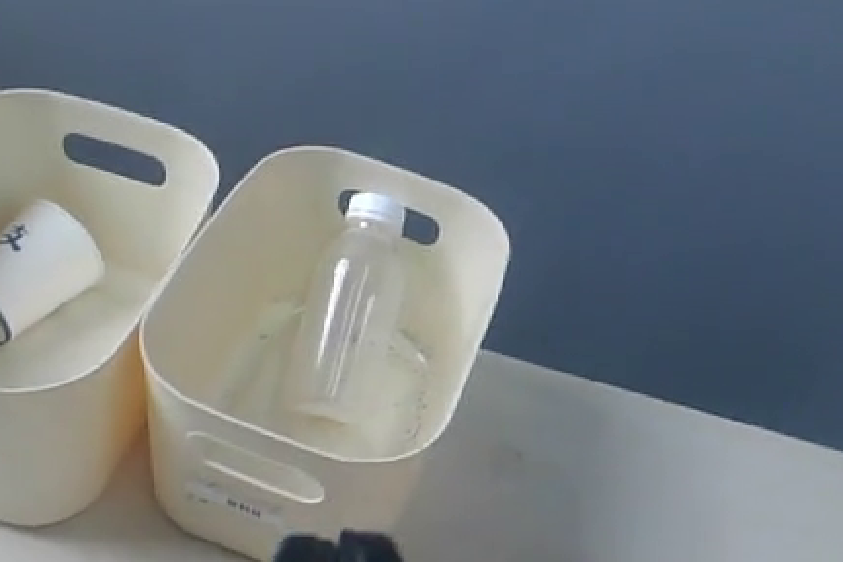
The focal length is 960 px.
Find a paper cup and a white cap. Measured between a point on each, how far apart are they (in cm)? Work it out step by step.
Paper cup: at (43, 260), depth: about 66.2 cm
White cap: at (369, 205), depth: about 65.2 cm
Difference across the image: about 22.6 cm
Depth difference = 66.2 - 65.2 = 1.0 cm
Straight-line distance = sqrt(difference across the image^2 + depth difference^2) = sqrt(22.6^2 + 1.0^2) = 22.6 cm
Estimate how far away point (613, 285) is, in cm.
106.5
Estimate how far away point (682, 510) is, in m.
0.672
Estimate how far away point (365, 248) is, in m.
0.650
